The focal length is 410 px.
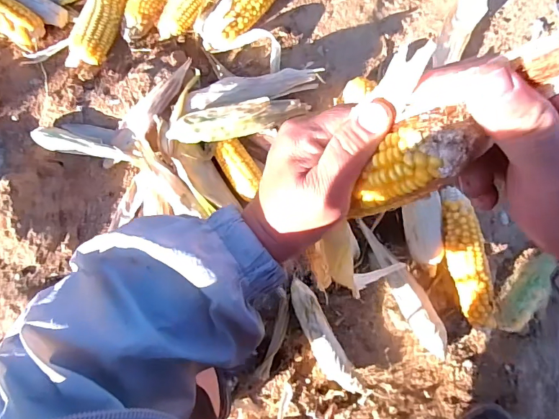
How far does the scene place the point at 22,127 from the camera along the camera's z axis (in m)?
0.556

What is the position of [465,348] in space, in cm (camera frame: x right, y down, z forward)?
(25.5, 19.1, 61.1)

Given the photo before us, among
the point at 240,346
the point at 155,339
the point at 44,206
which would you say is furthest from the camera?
the point at 44,206

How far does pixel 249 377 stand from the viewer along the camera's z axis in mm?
563

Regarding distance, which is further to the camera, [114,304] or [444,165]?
[114,304]

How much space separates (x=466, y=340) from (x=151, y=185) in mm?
480

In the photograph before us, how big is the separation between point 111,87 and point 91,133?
0.071 m

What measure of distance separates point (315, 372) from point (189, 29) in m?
0.510

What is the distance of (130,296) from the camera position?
0.809 feet

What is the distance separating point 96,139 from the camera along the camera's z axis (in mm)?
540

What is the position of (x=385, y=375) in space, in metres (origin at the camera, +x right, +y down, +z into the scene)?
(0.144, 0.229, 0.604)

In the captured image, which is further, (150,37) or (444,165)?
(150,37)

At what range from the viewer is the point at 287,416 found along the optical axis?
23.26 inches

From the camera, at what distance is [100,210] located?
1.828 feet

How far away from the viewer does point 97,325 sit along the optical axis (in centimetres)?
23.0

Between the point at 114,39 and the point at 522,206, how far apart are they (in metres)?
0.544

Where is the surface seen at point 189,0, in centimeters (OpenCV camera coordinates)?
(-12.4, -28.7, 53.8)

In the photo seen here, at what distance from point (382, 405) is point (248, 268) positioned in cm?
46.0

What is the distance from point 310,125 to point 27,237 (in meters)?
0.454

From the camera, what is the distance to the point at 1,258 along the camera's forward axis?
20.53 inches

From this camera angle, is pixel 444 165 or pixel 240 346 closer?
pixel 444 165

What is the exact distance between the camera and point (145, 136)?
53.1cm

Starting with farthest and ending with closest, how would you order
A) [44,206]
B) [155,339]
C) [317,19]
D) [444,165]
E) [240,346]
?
1. [317,19]
2. [44,206]
3. [240,346]
4. [155,339]
5. [444,165]
